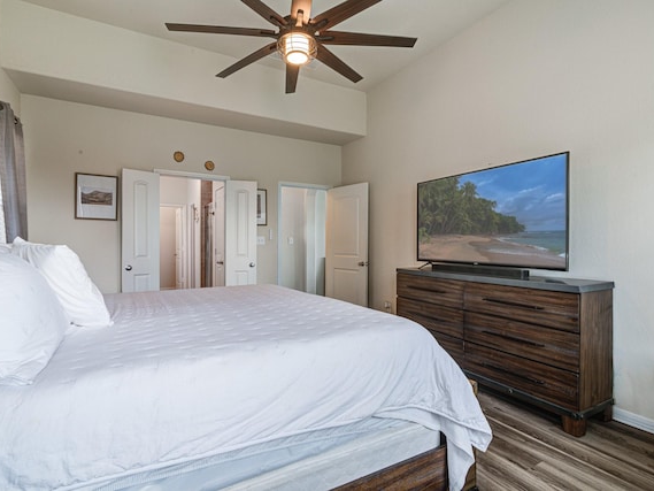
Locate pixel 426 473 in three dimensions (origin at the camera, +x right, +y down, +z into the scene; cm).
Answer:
(42, 96, 149)

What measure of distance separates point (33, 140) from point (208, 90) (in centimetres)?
178

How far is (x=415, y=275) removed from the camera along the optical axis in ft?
11.0

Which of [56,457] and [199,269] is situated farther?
[199,269]

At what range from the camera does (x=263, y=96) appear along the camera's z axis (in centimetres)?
412

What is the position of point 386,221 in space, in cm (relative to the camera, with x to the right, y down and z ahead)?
(77, -31, 453)

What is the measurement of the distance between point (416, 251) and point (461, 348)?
51.3 inches

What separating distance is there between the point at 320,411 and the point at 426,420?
54 centimetres

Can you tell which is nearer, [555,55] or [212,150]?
[555,55]

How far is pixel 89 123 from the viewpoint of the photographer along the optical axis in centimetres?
385

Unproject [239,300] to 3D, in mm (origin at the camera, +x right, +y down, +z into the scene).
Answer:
(-559, 355, 2306)

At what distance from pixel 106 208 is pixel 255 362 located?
11.8 ft

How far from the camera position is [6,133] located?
2.62 metres

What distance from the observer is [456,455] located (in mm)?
1498

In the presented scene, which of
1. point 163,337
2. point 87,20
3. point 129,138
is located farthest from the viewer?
point 129,138

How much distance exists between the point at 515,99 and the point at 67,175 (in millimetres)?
4400

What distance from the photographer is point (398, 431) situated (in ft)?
4.76

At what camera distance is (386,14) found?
10.5 ft

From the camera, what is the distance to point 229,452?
1139 millimetres

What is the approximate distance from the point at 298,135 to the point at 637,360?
418 cm

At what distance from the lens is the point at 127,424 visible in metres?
1.00

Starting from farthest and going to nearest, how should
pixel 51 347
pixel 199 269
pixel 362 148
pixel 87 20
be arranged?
1. pixel 199 269
2. pixel 362 148
3. pixel 87 20
4. pixel 51 347

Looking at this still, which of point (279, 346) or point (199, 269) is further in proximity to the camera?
point (199, 269)
